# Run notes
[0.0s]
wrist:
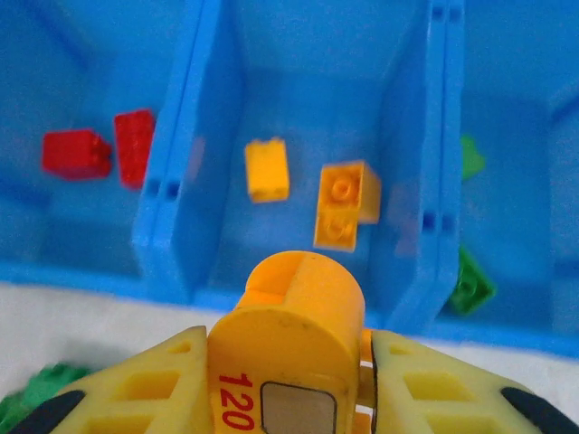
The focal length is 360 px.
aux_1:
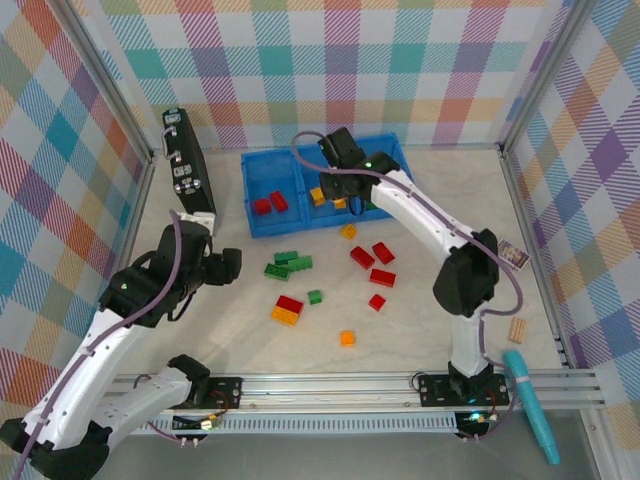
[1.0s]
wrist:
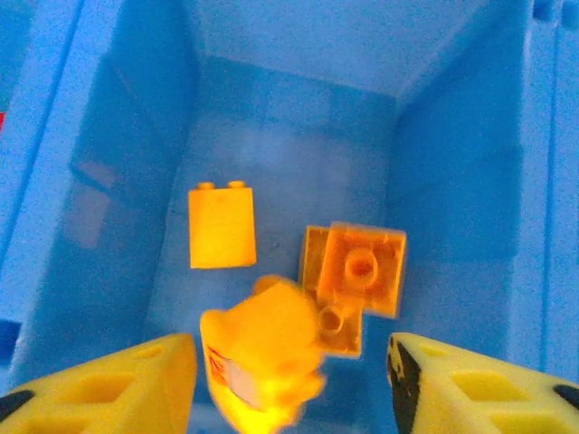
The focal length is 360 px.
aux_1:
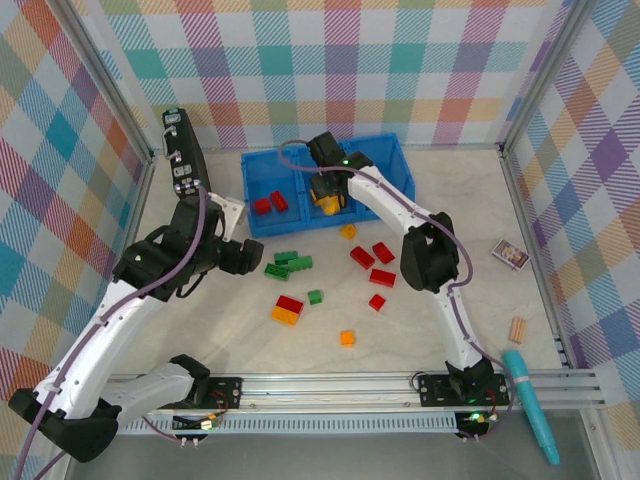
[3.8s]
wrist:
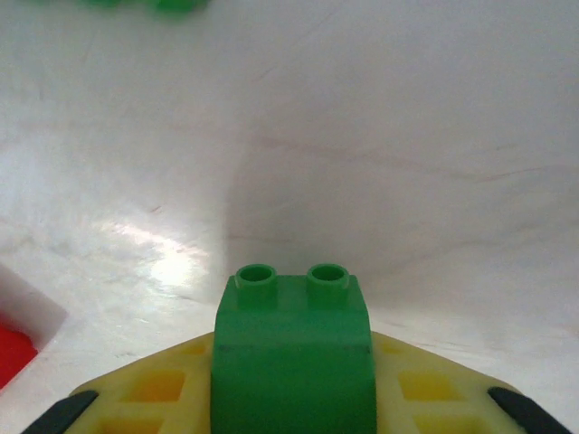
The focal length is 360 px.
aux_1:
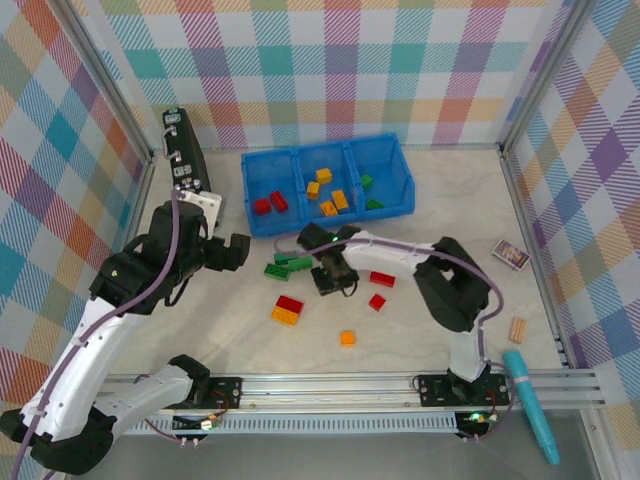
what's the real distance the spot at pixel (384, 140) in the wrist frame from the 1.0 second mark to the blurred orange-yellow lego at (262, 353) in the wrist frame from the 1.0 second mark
16.0 cm
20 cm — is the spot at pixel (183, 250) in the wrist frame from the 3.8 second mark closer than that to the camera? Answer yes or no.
yes
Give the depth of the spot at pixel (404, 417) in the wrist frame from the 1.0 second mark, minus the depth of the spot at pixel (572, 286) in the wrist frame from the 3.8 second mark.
-2.3 cm
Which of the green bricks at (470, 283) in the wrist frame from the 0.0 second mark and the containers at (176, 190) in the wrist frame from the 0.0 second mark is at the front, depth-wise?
the containers
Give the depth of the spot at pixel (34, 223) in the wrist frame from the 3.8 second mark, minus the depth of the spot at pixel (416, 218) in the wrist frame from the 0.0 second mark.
-9.0 cm
